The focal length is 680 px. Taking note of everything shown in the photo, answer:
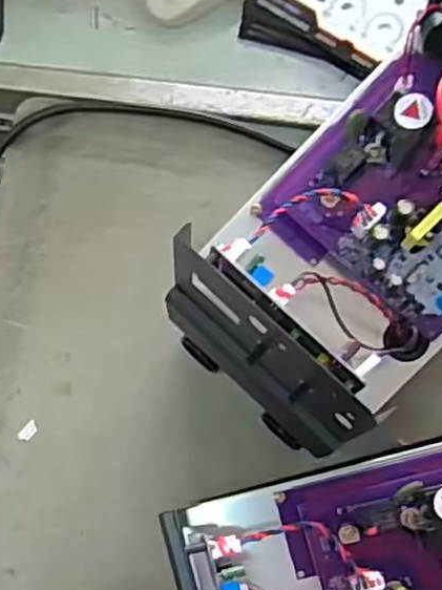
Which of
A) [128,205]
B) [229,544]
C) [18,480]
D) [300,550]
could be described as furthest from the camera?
[128,205]

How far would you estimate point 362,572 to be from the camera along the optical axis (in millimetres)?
374

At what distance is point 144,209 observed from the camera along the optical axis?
0.597 m

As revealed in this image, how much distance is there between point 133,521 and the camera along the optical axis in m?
0.523

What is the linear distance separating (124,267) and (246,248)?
0.213 metres

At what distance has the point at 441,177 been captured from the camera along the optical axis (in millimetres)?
448

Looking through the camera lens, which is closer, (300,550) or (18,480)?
(300,550)

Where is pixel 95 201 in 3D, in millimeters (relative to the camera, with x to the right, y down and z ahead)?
(-110, -77, 601)

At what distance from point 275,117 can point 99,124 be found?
146 mm

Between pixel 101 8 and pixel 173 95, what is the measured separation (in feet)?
0.351

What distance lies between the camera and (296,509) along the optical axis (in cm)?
39.4

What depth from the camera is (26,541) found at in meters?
0.517

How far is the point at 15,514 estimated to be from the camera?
1.718 feet

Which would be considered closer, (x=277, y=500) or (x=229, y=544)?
(x=229, y=544)

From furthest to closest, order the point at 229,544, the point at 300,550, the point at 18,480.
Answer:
the point at 18,480, the point at 300,550, the point at 229,544

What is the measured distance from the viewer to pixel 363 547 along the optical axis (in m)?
0.391

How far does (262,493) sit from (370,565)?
74 mm

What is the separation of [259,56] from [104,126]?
0.465ft

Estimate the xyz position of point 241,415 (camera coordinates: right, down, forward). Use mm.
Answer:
(17, 97, 544)

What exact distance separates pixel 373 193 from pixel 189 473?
0.802 ft

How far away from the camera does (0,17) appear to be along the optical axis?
2.107ft

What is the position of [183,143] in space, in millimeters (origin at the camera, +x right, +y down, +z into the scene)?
(-35, -121, 606)

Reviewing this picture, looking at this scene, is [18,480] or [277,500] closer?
[277,500]
